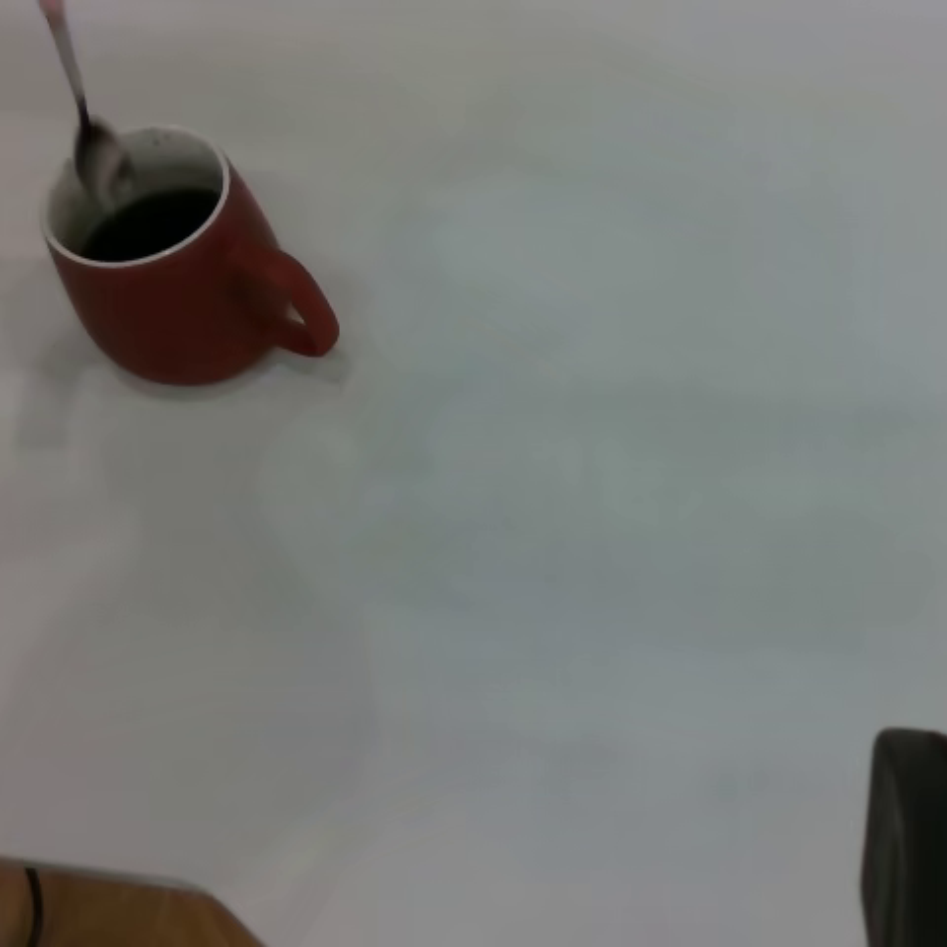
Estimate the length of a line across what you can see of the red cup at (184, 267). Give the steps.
Actual size ≈ 9.8 cm
Edge pixels: (90, 335), (262, 212)
Size in pixels = √((262 - 90)² + (335 - 212)²) = 211 px
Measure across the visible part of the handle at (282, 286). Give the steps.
Actual size ≈ 5.9 cm
Edge pixels: (259, 245), (320, 355)
Size in pixels = √((320 - 259)² + (355 - 245)²) = 126 px
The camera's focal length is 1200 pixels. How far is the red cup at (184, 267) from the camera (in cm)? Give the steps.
Depth = focal length × actual size / size in pixels = 1200 × 9.8 / 211 = 55.7 cm
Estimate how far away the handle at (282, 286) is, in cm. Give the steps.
Depth = focal length × actual size / size in pixels = 1200 × 5.9 / 126 = 56.2 cm
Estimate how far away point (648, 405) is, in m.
0.573
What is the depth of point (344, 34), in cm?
70.9
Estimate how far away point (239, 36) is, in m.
0.709
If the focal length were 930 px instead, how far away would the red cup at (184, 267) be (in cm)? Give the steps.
Depth = focal length × actual size / size in pixels = 930 × 9.8 / 211 = 43.2 cm
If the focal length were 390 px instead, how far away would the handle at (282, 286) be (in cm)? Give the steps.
Depth = focal length × actual size / size in pixels = 390 × 5.9 / 126 = 18.3 cm
